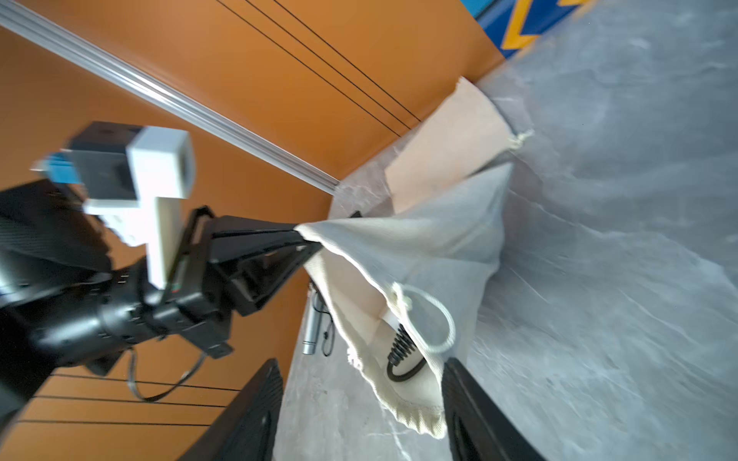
Question: Tell me how far into the scene the spot at 531,38 sits, measured from the camera.
(1) 0.200 m
(2) 0.423 m
(3) 0.896 m
(4) 1.899 m
Answer: 2

Question: From the camera's viewpoint, is the spot at 537,213 closer in than the spot at 424,94?
(1) Yes
(2) No
Answer: 1

Question: Estimate how far from the lens the spot at 370,163 is.
(1) 0.730 m
(2) 1.107 m
(3) 1.679 m
(4) 2.547 m
Answer: 1

